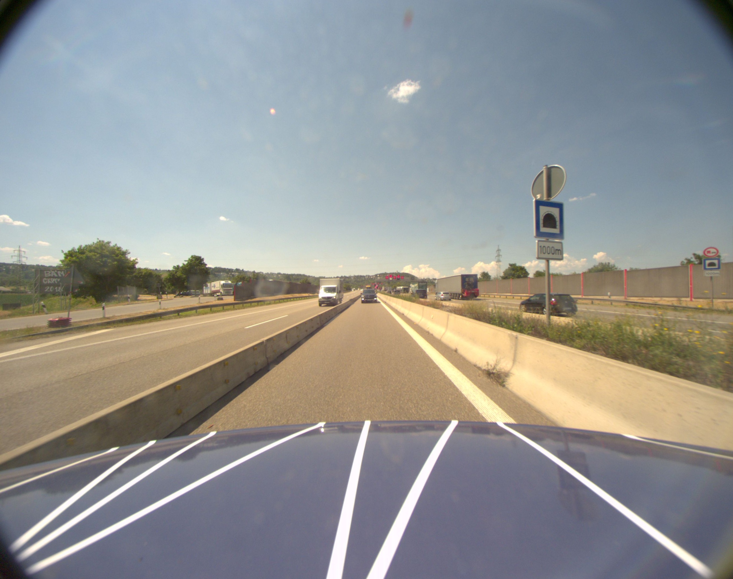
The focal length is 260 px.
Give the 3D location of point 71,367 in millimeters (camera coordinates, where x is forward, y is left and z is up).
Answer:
(6488, 7472, -1880)

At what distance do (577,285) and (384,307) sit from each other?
31.7 meters

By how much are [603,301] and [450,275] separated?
817 inches

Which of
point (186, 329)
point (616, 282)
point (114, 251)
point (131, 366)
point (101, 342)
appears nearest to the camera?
point (131, 366)

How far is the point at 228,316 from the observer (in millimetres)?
19351

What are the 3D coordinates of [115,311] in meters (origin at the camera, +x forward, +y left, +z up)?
(23.54, 23.12, -1.74)

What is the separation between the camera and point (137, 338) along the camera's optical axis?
10.6 m

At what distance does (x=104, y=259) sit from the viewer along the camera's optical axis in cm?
3548

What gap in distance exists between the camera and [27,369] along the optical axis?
250 inches

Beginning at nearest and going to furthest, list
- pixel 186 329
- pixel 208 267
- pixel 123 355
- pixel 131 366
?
pixel 131 366 < pixel 123 355 < pixel 186 329 < pixel 208 267

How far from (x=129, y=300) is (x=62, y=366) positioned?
3194 cm

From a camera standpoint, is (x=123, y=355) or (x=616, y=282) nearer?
(x=123, y=355)

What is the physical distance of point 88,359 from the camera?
7202 millimetres

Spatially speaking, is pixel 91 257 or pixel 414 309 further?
pixel 91 257

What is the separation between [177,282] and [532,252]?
246 ft

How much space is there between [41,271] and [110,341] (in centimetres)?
2527

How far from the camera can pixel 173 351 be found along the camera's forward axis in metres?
7.87

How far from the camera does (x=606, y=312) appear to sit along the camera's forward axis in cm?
1814

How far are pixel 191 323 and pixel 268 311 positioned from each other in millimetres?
8334

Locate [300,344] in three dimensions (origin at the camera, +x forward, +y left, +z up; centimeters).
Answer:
(819, 214, -167)

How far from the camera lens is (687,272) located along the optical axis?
2415 cm

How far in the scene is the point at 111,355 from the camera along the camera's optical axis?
25.0 ft

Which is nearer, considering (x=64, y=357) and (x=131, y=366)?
(x=131, y=366)
